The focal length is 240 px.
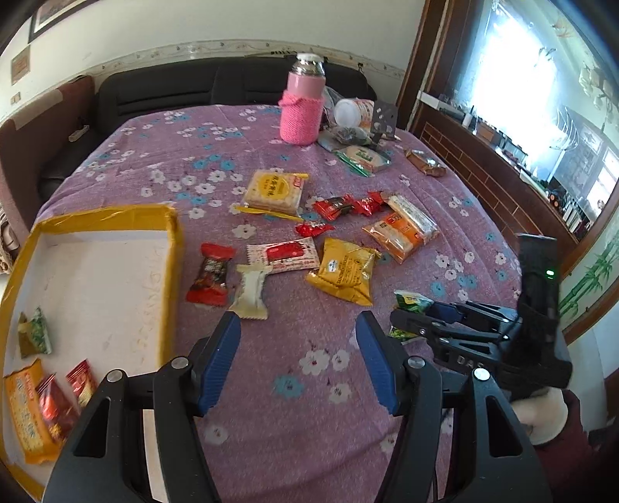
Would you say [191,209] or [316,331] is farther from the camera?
[191,209]

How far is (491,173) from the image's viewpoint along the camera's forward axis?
0.741 meters

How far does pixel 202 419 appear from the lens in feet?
0.456

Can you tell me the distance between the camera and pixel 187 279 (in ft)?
0.712

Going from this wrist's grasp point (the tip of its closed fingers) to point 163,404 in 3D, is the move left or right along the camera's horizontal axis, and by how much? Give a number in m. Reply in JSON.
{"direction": "left", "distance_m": 0.041}

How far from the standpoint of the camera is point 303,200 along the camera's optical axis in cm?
32.3

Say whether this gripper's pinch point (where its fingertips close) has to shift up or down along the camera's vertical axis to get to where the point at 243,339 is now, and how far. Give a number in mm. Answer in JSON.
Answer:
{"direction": "down", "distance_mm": 38}

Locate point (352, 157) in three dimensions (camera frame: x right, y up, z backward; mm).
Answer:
(101, 182, -415)

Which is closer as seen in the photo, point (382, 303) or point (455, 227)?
point (382, 303)

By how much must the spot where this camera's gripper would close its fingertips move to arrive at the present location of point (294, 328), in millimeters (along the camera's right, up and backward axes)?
(-3, -32, -75)

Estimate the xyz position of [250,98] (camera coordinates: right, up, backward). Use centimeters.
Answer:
(-28.1, 91.2, -116.8)

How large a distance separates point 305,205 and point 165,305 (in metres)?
0.223

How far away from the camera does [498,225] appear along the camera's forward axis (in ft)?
2.460

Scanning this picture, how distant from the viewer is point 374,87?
1427 mm

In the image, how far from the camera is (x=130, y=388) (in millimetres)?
60

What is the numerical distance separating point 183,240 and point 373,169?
34.3 cm

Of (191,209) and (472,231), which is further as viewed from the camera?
(472,231)

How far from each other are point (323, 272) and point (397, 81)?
6.477 ft

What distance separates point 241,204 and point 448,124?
1.269 metres

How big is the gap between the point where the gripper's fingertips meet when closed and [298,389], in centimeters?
8.4

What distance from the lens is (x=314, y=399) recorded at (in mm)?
166

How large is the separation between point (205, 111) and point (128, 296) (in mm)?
539

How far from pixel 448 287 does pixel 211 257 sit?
0.288 metres

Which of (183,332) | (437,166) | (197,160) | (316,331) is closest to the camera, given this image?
(183,332)

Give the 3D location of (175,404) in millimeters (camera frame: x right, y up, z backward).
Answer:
(-38, -46, -55)

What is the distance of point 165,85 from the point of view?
994 mm

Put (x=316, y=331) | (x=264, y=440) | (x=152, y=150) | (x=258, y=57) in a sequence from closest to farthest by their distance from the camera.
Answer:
(x=264, y=440) < (x=316, y=331) < (x=152, y=150) < (x=258, y=57)
